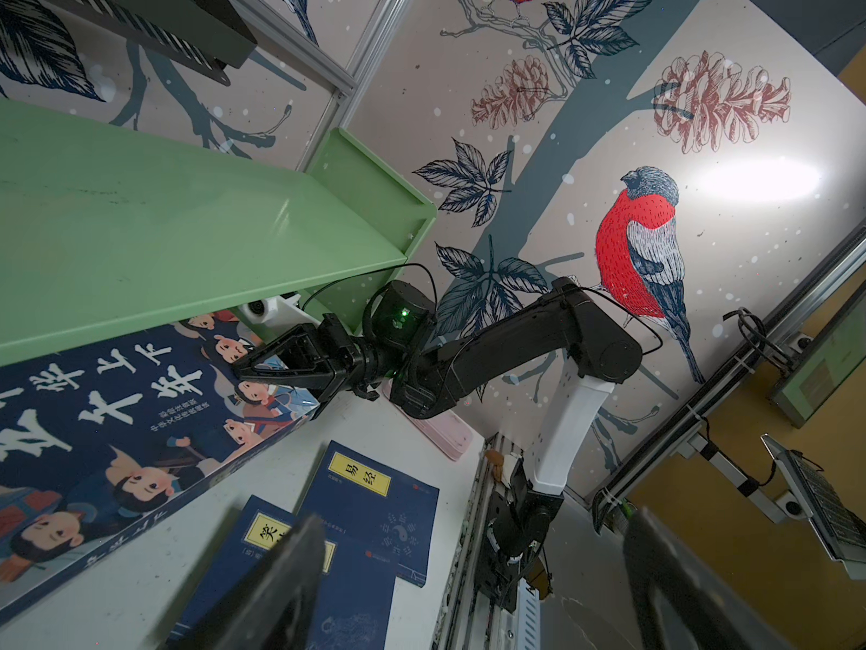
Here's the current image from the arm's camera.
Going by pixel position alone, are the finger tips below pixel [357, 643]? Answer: no
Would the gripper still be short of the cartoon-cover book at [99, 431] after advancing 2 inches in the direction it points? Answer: yes
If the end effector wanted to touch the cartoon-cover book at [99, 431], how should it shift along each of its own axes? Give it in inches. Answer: left: 8.7 inches, down: 2.7 inches and forward: 4.3 inches
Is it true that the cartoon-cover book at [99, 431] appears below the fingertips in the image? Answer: no
